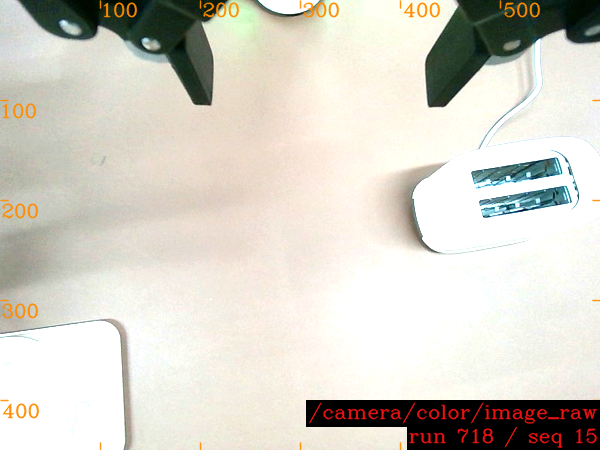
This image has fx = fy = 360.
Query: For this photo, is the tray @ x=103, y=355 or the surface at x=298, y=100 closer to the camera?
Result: Closer: the tray @ x=103, y=355
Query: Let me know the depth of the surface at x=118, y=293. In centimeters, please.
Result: Approximately 61 cm.
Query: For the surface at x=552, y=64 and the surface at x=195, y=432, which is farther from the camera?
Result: That's the surface at x=552, y=64.
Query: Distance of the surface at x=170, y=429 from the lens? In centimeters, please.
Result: I'd estimate 57 cm.
